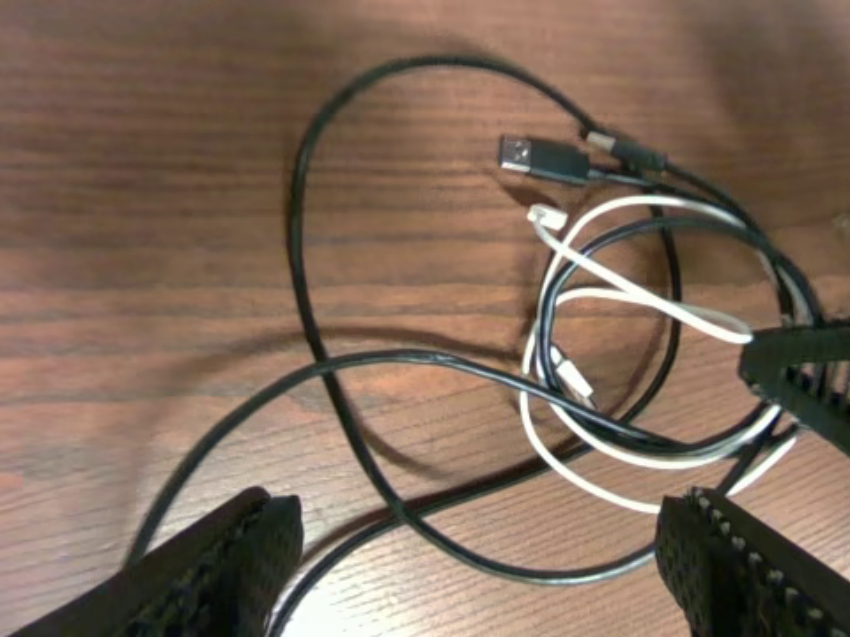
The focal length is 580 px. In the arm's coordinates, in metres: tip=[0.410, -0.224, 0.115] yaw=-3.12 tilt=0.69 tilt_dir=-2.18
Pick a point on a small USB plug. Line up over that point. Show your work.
Small USB plug: pixel (553, 160)
Where the gripper would land: (326, 439)
Gap right in the image ≈ 0.090 m
Gap up in the image ≈ 0.115 m
Image right, in the arm's axes = (cos(yaw), sin(yaw)) = (cos(-3.12), sin(-3.12)) = (-1.000, -0.022)
Image up, in the arm's axes = (-sin(yaw), cos(yaw)) = (0.022, -1.000)
Move = gap right * image right + gap up * image up = 0.090 * (-1.000, -0.022) + 0.115 * (0.022, -1.000) = (-0.087, -0.117) m
Target = tip + move = (0.410, -0.224) + (-0.087, -0.117) = (0.323, -0.341) m
Length of the move = sqrt((-0.087)^2 + (-0.117)^2) = 0.146 m
Lined up before moving (within 0.02 m)? 0.146 >= 0.02, so no
